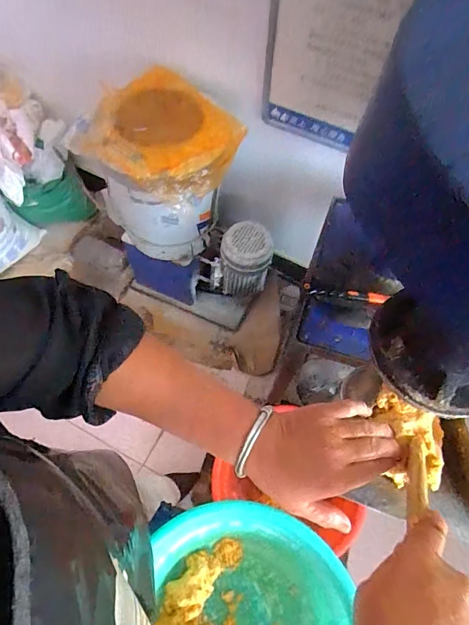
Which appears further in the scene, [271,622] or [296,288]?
[296,288]

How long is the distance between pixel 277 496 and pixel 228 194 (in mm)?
1101

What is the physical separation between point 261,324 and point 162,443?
1.824 ft

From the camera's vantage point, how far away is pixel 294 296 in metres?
1.532

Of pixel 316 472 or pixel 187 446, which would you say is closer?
pixel 316 472

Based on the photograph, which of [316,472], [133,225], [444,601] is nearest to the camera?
[444,601]

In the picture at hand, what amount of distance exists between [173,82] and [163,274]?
69.9 centimetres

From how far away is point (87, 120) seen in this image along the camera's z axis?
937 mm

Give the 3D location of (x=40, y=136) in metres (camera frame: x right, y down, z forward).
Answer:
(-0.701, -0.634, 1.414)

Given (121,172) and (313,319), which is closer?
(313,319)

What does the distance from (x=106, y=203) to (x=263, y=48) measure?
2.206 feet

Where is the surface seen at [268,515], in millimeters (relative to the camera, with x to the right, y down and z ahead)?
(61, 365, 704)

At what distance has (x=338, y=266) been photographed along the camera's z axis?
2.792 feet

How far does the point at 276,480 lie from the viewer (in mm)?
351

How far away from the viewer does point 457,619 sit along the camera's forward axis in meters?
0.216

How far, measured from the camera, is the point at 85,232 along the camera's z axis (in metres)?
1.681

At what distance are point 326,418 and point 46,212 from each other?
63.35 inches

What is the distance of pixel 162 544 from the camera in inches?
27.25

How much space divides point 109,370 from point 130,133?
0.788m

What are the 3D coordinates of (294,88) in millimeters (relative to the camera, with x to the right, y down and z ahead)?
(144, -542, 946)

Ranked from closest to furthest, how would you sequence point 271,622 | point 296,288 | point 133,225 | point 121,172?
point 271,622 → point 121,172 → point 133,225 → point 296,288

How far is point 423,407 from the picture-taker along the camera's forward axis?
0.382m

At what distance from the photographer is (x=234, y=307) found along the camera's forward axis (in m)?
1.484
